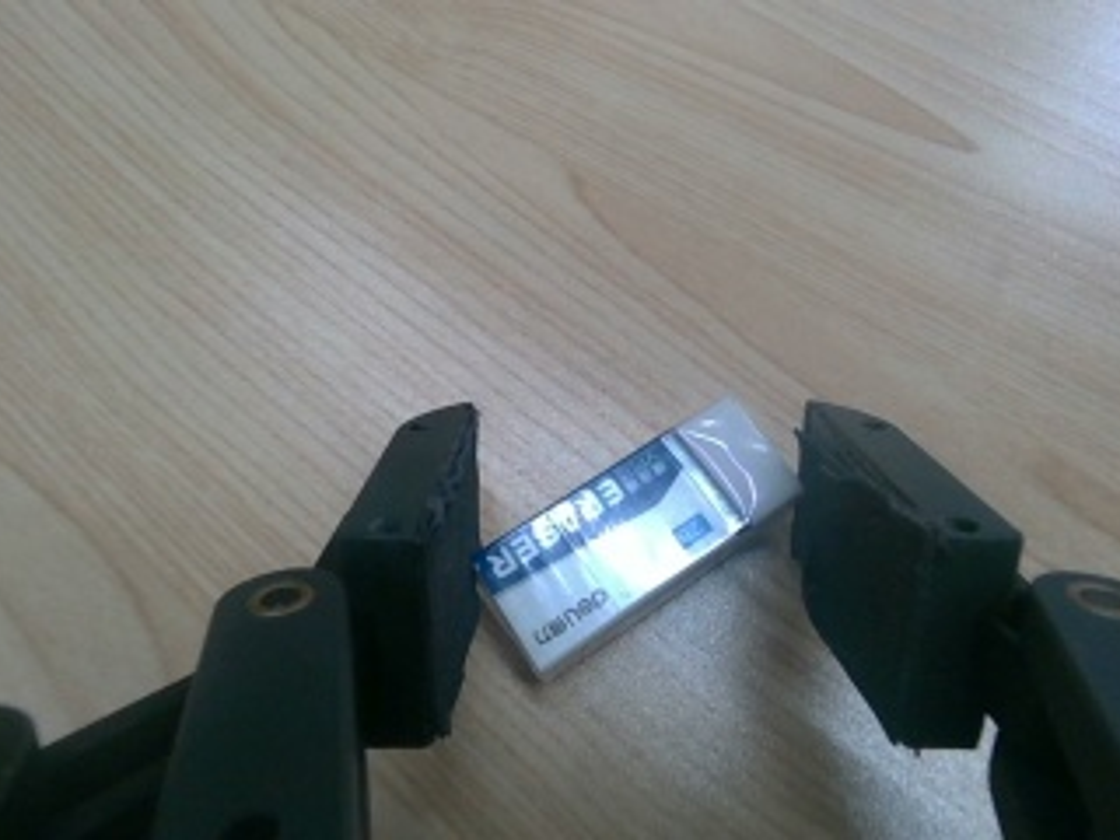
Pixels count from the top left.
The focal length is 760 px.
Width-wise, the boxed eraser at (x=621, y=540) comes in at 16 mm.
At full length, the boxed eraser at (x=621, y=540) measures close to 39 mm.
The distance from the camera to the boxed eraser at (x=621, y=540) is 89 mm.
